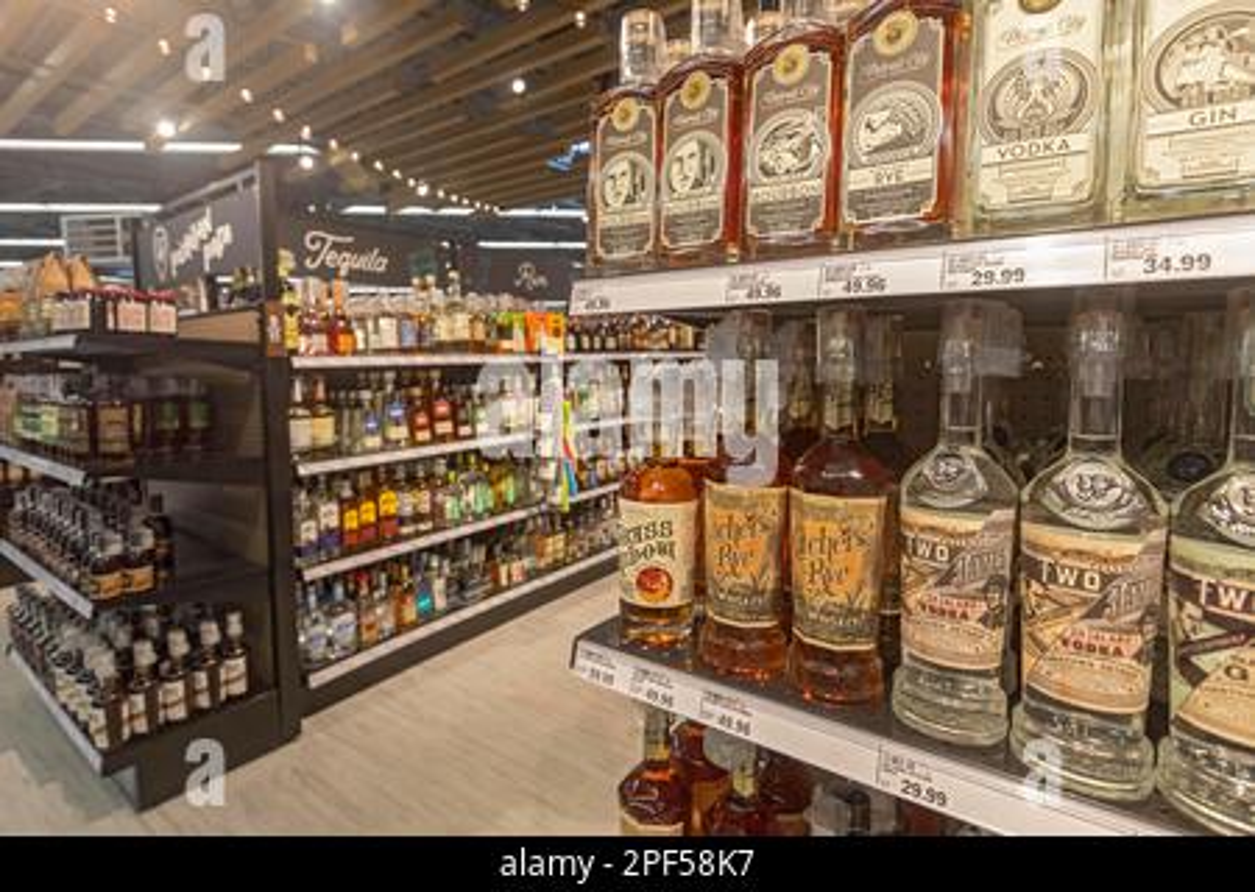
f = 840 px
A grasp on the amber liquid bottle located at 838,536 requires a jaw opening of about 0.068 m.
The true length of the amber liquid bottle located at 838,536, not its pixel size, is 0.288 m.
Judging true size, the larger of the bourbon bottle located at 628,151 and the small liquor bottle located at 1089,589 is the small liquor bottle.
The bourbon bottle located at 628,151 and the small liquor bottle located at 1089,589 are 0.478 m apart.
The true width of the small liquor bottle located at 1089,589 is 0.087 m.
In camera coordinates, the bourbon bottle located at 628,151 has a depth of 0.707 m.
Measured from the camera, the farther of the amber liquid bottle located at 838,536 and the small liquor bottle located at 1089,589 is the amber liquid bottle.
